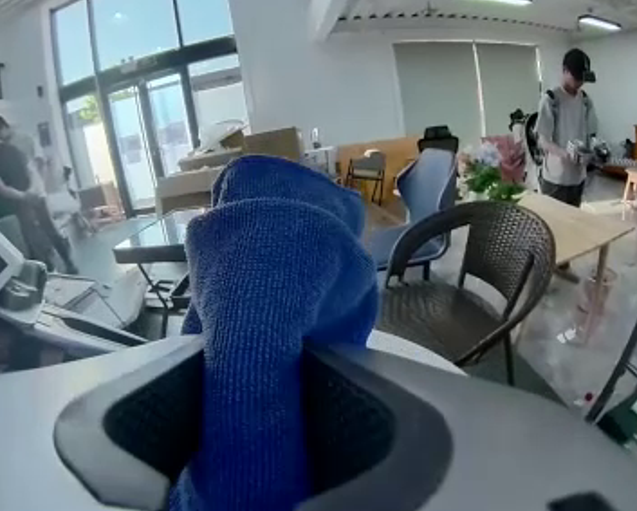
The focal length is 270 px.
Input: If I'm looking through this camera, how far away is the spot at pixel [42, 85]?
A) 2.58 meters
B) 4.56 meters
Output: A
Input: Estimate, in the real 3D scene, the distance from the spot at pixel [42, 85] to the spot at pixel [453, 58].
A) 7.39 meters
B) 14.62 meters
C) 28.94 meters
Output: A
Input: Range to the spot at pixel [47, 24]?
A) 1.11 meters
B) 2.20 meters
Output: B
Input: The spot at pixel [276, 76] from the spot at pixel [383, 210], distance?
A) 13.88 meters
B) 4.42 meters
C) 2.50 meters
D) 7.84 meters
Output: C
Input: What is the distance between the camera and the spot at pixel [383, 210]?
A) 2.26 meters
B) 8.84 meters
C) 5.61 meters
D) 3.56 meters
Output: D
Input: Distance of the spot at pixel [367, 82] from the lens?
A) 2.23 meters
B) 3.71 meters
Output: B
